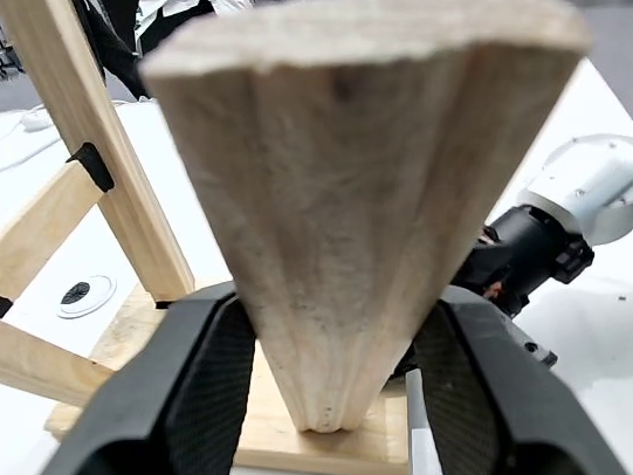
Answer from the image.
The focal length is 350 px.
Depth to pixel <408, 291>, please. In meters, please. 0.067 m.
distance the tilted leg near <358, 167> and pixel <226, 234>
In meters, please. 0.025 m.
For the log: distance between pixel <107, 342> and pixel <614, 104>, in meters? 0.627 m.
